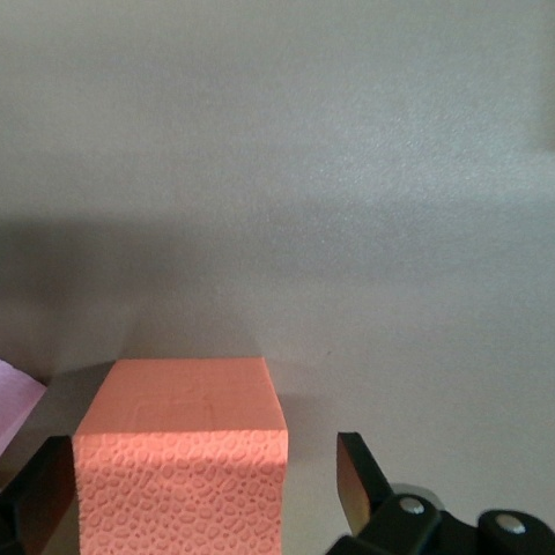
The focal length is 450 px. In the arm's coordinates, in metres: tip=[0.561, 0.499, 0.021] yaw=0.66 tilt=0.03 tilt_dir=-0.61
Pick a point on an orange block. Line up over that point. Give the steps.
Orange block: at (179, 463)
Where the gripper would land: (205, 442)
Gap right in the picture: about -0.005 m
Gap up in the picture: about 0.014 m, ignoring height (the point only appears below the landing spot because of the viewpoint)
Picture right, in the arm's axes = (cos(yaw), sin(yaw)) = (cos(0.66), sin(0.66)) = (0.790, 0.613)
Picture up, in the arm's axes = (-sin(yaw), cos(yaw)) = (-0.613, 0.790)
Move = gap right * picture right + gap up * picture up = -0.005 * (0.790, 0.613) + 0.014 * (-0.613, 0.790) = (-0.013, 0.008) m
Target = tip + move = (0.561, 0.499) + (-0.013, 0.008) = (0.548, 0.507) m
Distance to move = sqrt((-0.013)^2 + 0.008^2) = 0.015 m
Already lined up (within 0.02 m)? 0.015 < 0.02, so yes
